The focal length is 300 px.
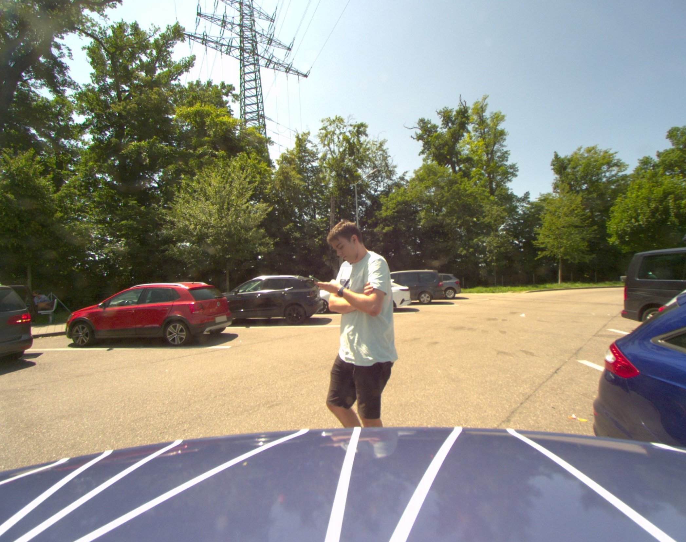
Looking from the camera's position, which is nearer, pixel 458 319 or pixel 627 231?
pixel 458 319

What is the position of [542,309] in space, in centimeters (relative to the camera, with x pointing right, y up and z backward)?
(847, -162, -1210)

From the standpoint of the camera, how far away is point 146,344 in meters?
7.11

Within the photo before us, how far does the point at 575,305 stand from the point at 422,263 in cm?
1604

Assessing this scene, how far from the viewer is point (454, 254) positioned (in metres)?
26.1

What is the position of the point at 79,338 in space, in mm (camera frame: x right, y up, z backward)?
(-6237, -1607, -7406)

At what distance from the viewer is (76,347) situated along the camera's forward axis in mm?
7437

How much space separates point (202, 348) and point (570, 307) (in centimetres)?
1443

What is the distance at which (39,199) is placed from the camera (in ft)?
42.8

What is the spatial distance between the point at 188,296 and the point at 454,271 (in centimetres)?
2629

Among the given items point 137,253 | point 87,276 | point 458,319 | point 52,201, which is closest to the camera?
point 458,319

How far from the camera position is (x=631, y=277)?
6657mm

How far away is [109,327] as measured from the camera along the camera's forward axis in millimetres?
7274

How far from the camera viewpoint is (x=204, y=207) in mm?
16822

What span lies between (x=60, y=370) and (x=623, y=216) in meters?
35.6

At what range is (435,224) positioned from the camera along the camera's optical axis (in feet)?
84.7

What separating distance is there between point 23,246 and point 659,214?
39.2m

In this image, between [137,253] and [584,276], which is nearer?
[137,253]

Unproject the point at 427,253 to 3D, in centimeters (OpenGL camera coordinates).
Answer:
(778, 154, -2668)

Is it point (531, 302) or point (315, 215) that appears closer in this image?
point (531, 302)

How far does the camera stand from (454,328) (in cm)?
863

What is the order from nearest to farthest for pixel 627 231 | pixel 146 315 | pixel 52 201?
pixel 146 315 < pixel 52 201 < pixel 627 231

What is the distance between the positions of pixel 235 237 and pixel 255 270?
5713mm
